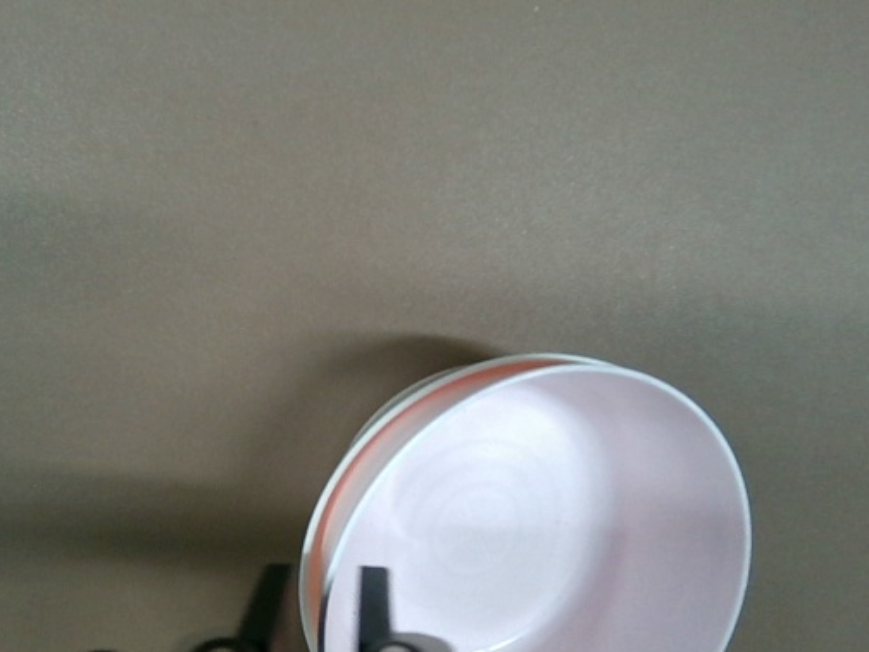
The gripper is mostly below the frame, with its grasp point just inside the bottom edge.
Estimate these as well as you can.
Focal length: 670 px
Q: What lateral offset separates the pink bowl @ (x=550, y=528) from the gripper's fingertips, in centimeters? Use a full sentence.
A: The side offset from the fingertips to the pink bowl @ (x=550, y=528) works out to 6.3 cm right.
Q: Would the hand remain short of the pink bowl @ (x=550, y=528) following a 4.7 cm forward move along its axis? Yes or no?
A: no
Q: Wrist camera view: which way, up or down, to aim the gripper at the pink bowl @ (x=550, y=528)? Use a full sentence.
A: The gripper, to aim squarely at the pink bowl @ (x=550, y=528), must move in the image up.
